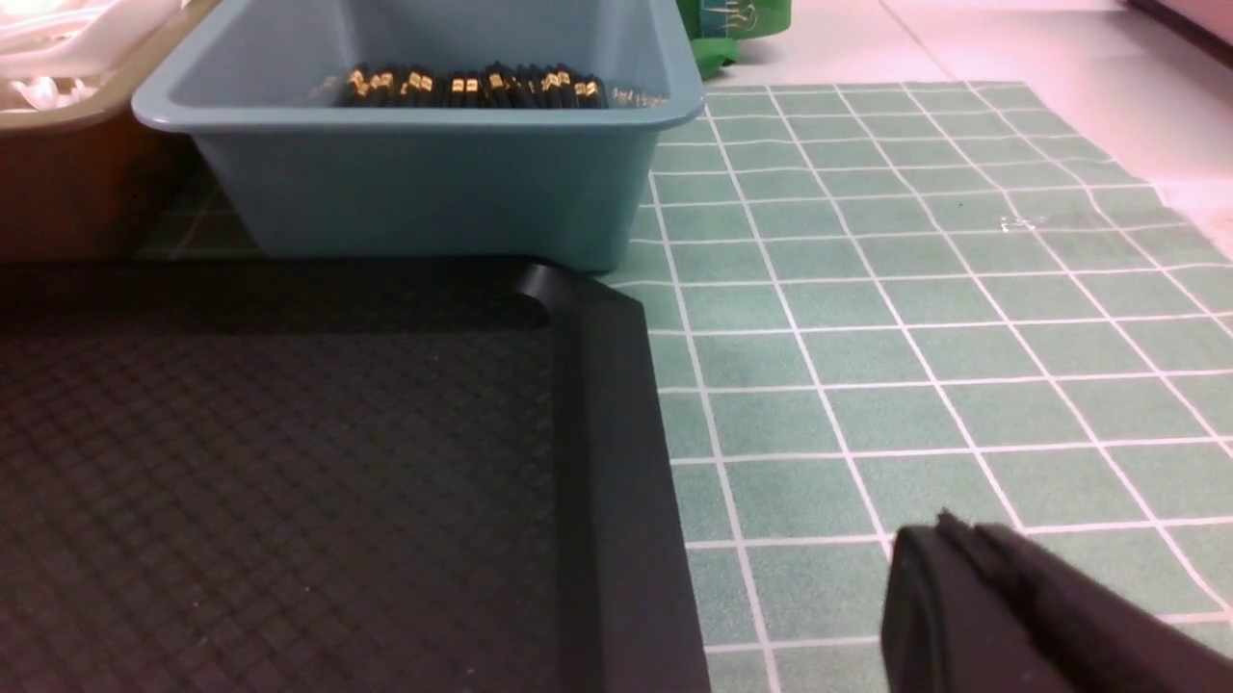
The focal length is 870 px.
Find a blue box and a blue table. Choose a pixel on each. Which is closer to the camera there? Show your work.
Blue box: at (433, 183), depth: about 37.3 cm
Blue table: at (915, 318), depth: about 41.1 cm
Depths: 37.3 < 41.1
Answer: blue box
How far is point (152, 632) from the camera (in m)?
0.259
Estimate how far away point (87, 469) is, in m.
0.311
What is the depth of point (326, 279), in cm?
39.7
